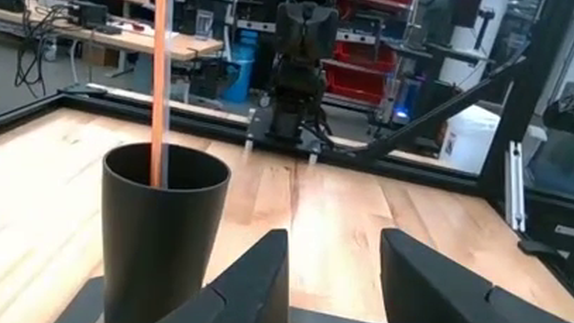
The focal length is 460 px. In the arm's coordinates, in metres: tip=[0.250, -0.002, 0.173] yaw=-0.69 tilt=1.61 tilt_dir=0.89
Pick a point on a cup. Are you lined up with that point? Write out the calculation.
Cup: at (164, 240)
Where the gripper would land if lowered vertically: below the picture
Gap right in the picture ≈ -0.068 m
Gap up in the picture ≈ 0.139 m
Picture right, in the arm's axes = (cos(yaw), sin(yaw)) = (cos(-0.69), sin(-0.69)) = (0.771, -0.637)
Picture up, in the arm's axes = (-sin(yaw), cos(yaw)) = (0.637, 0.771)
Move = gap right × picture right + gap up × picture up = -0.068 × (0.771, -0.637) + 0.139 × (0.637, 0.771) = (0.036, 0.150) m
Goal = tip + move = (0.250, -0.002) + (0.036, 0.150) = (0.286, 0.148) m
Distance to move = √(0.036² + 0.150²) = 0.154 m
Lined up (within 0.02 m)? 0.154 ≥ 0.02, so no
